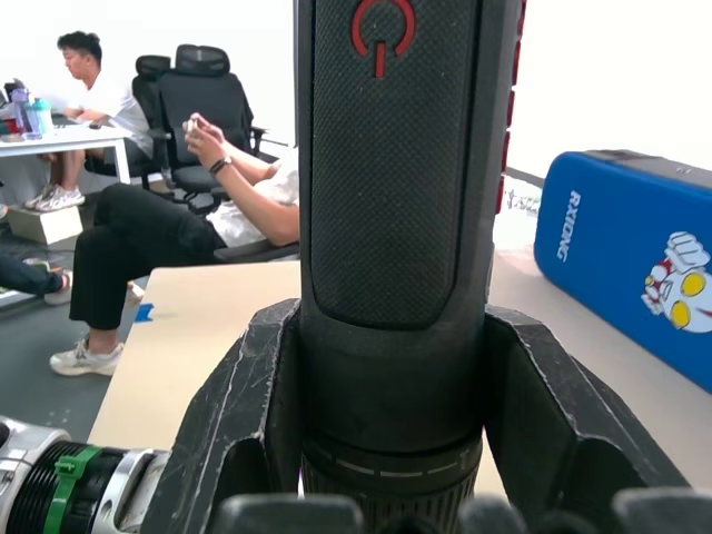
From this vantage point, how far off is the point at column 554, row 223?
About 63.3 centimetres from the camera.
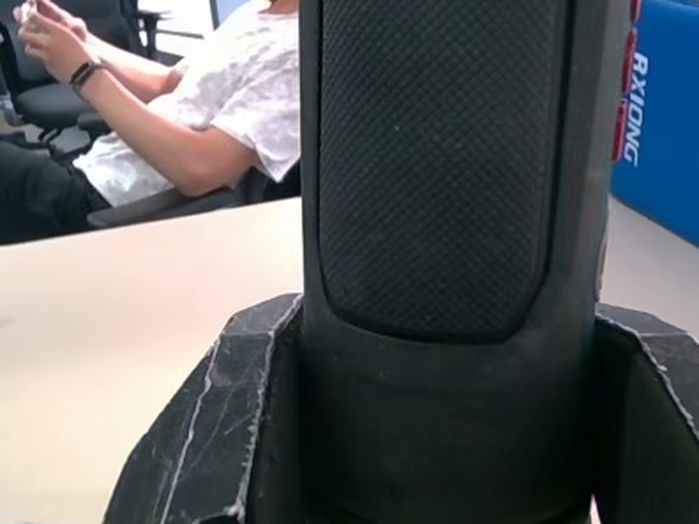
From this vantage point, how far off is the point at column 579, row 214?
About 6.6 centimetres from the camera.
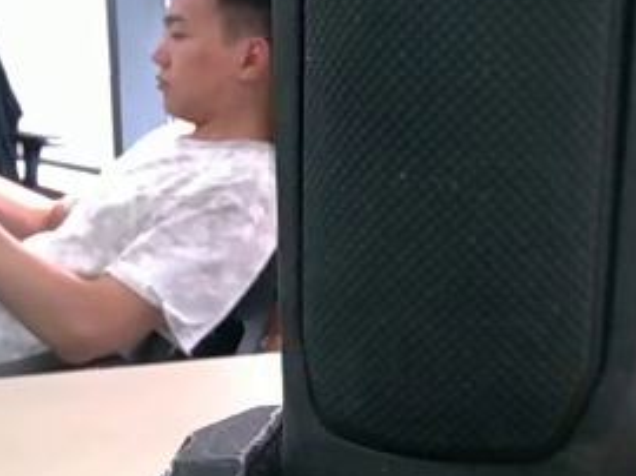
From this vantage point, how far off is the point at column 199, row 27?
About 136.5 centimetres from the camera.
